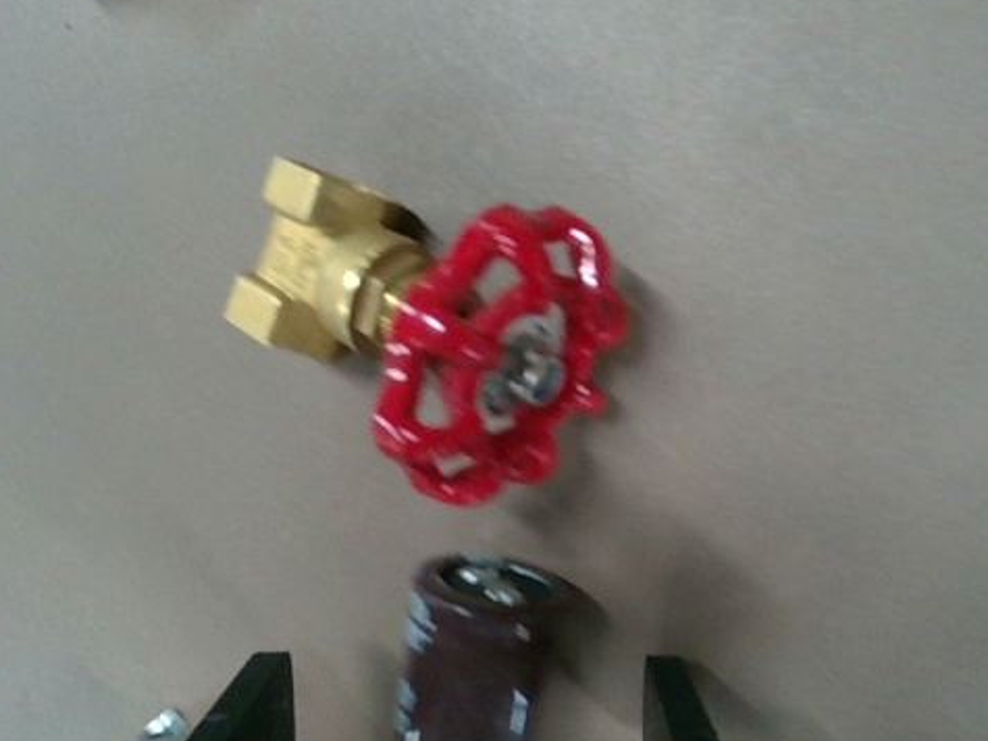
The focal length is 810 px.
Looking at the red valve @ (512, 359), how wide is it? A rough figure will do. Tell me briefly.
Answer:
Around 0.05 m, I'd say.
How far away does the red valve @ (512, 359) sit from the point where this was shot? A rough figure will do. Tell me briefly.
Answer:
Around 0.13 m.
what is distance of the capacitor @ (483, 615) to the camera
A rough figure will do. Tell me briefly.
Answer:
I'd estimate 0.14 m.
